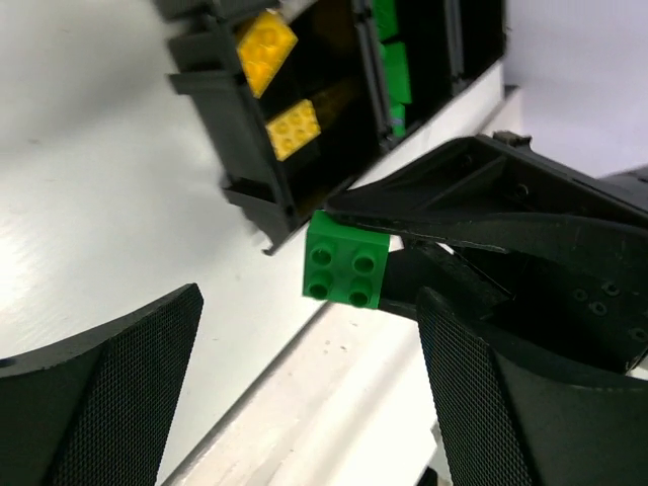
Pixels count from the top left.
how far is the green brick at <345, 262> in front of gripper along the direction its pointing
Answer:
0.4 inches.
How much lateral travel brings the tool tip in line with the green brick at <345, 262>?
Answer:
Right by 0.6 inches.
